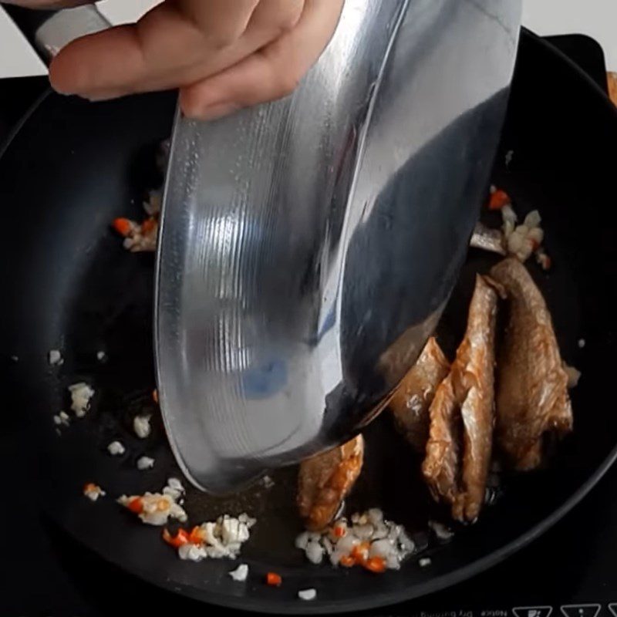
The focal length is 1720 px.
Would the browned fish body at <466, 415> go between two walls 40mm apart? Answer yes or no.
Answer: Yes
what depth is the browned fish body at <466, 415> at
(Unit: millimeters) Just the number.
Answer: 716
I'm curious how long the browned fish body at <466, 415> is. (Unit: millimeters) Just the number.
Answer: 100
